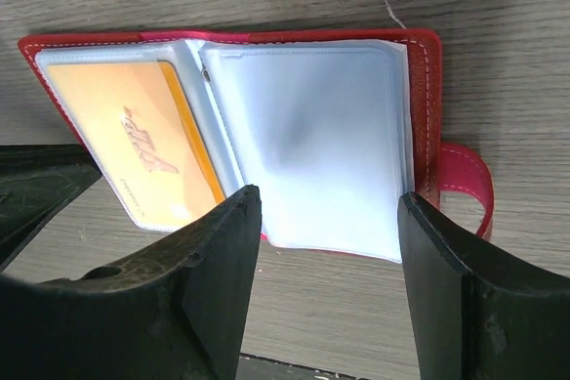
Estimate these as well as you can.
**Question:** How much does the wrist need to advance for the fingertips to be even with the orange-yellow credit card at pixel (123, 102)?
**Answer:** about 32mm

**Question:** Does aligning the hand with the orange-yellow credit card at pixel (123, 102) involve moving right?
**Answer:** no

